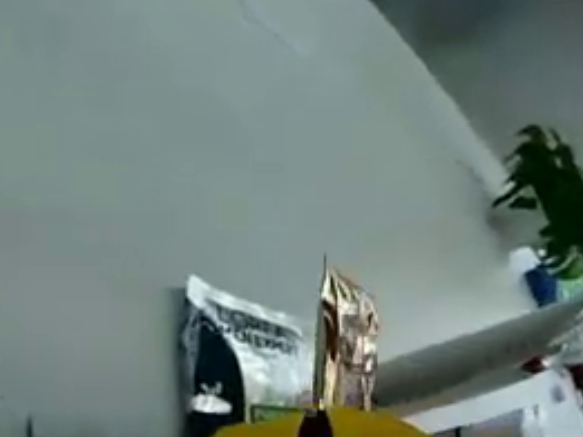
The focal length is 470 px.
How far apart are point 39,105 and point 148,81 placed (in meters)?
0.093

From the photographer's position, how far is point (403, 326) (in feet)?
1.412

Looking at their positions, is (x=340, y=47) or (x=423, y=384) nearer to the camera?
(x=423, y=384)

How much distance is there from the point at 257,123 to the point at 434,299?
298 millimetres

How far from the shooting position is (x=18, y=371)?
155 mm

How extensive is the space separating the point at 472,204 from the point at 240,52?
0.704m

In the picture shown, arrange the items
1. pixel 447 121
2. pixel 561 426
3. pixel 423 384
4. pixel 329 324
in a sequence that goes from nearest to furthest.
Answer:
pixel 329 324 < pixel 423 384 < pixel 561 426 < pixel 447 121

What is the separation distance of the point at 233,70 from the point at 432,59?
310.8 centimetres

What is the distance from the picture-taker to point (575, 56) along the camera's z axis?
96.69 inches

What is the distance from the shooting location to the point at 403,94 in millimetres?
870

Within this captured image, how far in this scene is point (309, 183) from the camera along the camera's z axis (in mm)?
406

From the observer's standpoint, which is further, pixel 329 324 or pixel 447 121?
pixel 447 121

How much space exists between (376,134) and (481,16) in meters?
2.975

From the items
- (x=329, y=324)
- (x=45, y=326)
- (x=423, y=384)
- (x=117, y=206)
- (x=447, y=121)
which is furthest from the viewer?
(x=447, y=121)

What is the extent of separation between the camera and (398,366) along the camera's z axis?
272mm

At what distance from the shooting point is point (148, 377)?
202 millimetres

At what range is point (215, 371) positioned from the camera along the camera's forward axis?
0.752 ft

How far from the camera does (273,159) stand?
0.380 meters

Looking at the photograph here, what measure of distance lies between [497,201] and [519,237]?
0.332 ft

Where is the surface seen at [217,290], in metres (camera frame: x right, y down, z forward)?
(-0.041, 0.041, 0.261)

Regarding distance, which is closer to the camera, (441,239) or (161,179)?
(161,179)

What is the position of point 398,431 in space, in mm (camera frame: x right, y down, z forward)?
(23, 46, 93)

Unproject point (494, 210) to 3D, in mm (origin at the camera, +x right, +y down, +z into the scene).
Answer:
(487, -15, 1061)
